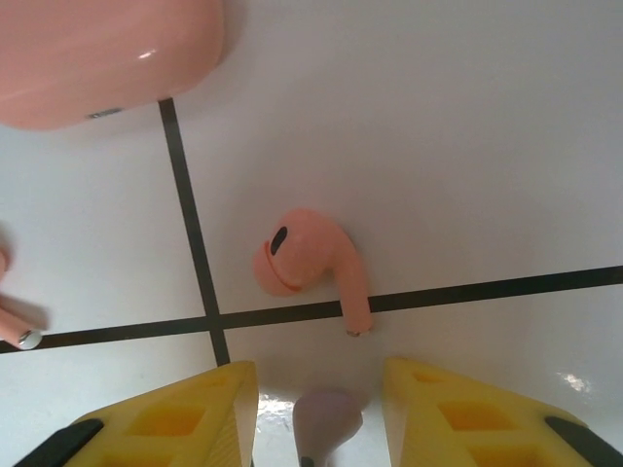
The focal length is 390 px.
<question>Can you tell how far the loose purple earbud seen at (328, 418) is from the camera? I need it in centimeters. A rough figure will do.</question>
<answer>9</answer>
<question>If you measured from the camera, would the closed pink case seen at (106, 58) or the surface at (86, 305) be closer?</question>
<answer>closed pink case seen at (106, 58)</answer>
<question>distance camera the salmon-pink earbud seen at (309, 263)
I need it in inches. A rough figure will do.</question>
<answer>3</answer>
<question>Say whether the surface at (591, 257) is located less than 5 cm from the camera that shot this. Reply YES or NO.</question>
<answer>NO</answer>
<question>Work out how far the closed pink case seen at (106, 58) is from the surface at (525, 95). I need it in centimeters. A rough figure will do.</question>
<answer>8</answer>
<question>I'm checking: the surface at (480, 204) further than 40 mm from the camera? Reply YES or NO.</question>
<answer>YES</answer>
